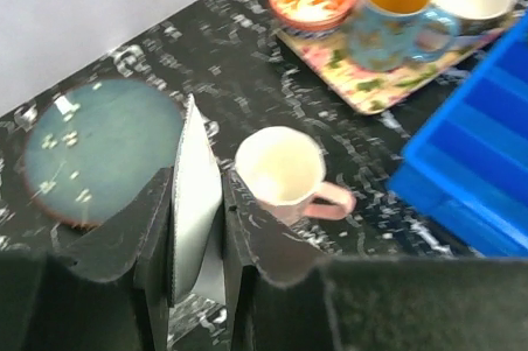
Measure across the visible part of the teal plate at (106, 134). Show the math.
Physical size ~ 20.8 cm
Opposite edges: (35, 201), (160, 92)
Apparent size = sqrt((160 - 35)**2 + (201 - 92)**2) = 166 px
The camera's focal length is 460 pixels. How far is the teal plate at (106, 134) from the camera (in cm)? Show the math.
Distance = focal length * physical size / apparent size = 460 * 20.8 / 166 = 57.6 cm
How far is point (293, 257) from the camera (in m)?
0.077
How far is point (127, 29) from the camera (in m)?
0.683
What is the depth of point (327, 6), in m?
0.657
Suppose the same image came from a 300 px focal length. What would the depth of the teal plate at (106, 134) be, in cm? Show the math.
Distance = focal length * physical size / apparent size = 300 * 20.8 / 166 = 37.6 cm
